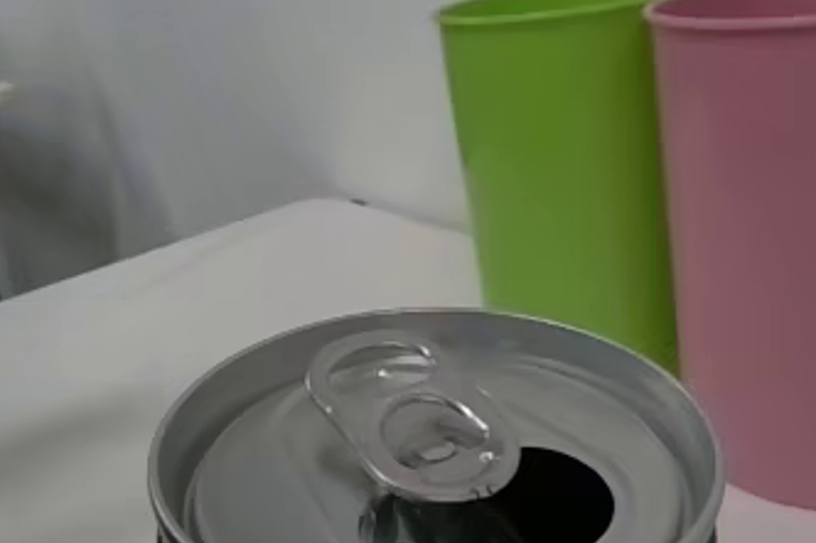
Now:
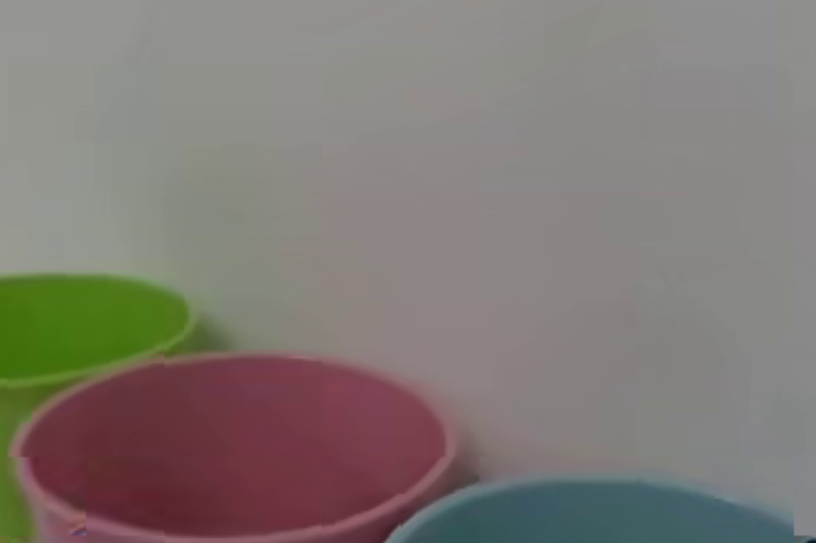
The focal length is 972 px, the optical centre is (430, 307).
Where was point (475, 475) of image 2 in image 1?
out of view
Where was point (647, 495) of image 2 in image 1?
out of view
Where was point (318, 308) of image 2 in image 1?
out of view
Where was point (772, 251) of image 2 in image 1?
out of view
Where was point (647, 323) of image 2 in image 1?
out of view
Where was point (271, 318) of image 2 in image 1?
out of view
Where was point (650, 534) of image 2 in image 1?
out of view
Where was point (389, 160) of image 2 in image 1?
out of view
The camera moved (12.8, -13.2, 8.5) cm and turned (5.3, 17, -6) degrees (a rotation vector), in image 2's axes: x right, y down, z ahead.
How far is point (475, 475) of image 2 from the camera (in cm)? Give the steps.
In image 1: out of view, so can't triangulate
Depth ≈ 43.5 cm
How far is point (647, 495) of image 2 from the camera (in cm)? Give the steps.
In image 1: out of view, so can't triangulate
Depth ≈ 34.7 cm
